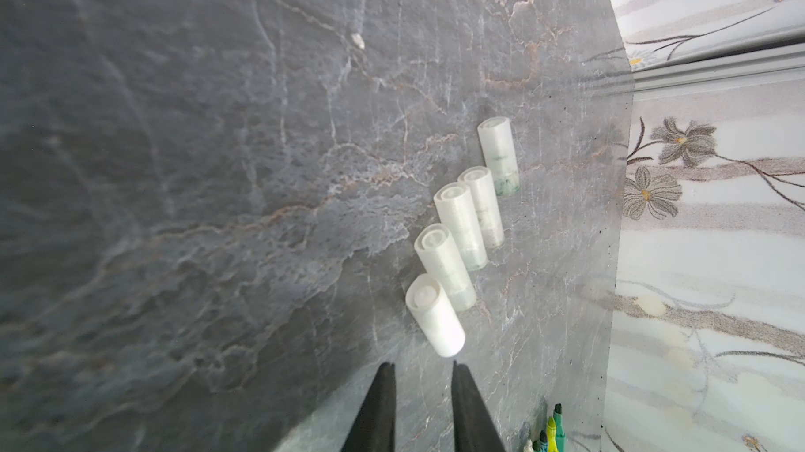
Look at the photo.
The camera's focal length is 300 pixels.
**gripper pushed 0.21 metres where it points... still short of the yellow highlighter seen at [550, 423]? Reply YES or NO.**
NO

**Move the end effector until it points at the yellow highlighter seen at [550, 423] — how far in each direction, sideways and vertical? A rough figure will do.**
0.11 metres right, 0.19 metres down

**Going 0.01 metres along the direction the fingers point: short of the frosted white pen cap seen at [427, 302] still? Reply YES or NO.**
YES

